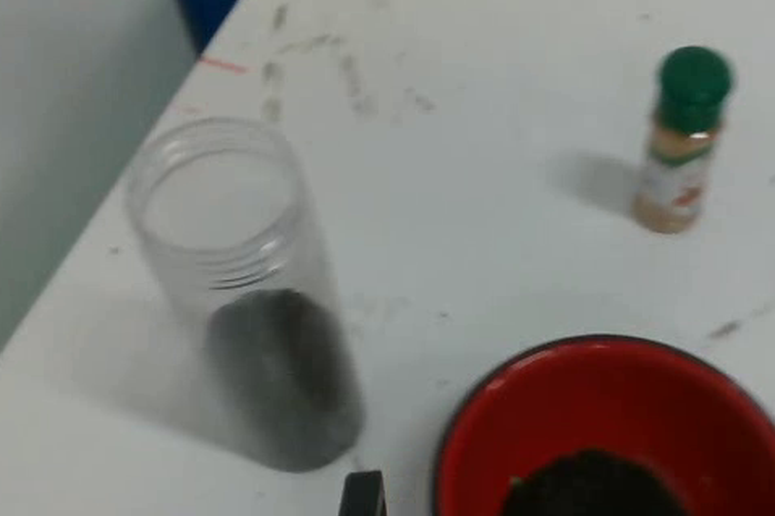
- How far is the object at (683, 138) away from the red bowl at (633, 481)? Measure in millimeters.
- It comes to 167 millimetres.
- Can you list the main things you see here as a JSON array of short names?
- ["clear open jar with dark contents", "small bottle with green cap", "red bowl with dark contents", "white tabletop", "dark gripper tip"]
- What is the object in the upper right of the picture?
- A small green-capped spice bottle
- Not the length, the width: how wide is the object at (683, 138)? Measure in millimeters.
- About 30 millimetres.
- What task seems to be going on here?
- It looks like a dark substance is being moved between an open clear jar and a bowl.
